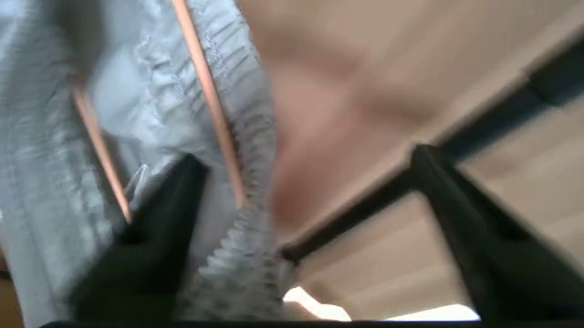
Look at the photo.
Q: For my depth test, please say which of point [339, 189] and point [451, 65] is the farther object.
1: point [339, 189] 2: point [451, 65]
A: 1
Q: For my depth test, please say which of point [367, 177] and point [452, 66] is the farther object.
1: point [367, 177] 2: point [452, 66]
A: 1
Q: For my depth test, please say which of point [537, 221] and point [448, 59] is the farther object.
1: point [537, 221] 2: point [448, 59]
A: 1
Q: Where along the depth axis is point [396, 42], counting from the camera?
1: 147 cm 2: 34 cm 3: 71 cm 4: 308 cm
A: 2
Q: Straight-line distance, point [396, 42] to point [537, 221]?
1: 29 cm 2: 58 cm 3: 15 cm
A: 2
